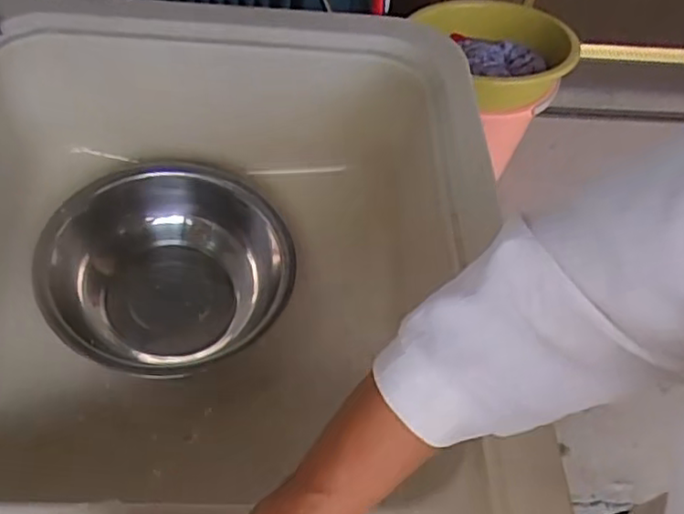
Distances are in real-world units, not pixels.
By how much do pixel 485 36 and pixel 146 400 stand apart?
48.25 inches

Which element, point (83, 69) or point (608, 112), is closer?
point (83, 69)

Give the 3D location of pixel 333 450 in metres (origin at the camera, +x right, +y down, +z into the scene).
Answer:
(-0.005, 0.105, 0.356)

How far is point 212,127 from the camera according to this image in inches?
30.31

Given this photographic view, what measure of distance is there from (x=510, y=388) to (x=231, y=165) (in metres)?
0.540

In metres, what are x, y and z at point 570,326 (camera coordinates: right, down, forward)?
(0.107, 0.033, 0.321)

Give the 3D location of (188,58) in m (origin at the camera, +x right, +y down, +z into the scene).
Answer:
(-0.171, -0.219, 0.710)

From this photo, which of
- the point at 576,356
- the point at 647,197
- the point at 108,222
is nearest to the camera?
the point at 647,197

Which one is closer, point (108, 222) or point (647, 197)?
point (647, 197)

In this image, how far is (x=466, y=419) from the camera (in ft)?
1.133

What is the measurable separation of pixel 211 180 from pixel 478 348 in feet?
1.575

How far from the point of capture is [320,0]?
1.499m

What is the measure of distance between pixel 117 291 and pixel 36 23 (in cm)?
30.4

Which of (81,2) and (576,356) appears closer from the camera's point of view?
(576,356)

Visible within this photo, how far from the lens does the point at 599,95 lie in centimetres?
183.1

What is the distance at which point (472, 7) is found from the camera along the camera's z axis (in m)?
1.529

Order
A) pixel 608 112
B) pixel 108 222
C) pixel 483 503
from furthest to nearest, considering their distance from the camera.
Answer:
pixel 608 112 → pixel 108 222 → pixel 483 503

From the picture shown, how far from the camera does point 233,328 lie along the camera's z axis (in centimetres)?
67.7

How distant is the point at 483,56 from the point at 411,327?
1.277m

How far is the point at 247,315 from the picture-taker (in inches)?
26.60

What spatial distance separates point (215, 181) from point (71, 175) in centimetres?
18.1

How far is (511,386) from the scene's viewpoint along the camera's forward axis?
1.097 feet

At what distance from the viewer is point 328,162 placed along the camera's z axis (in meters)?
0.789
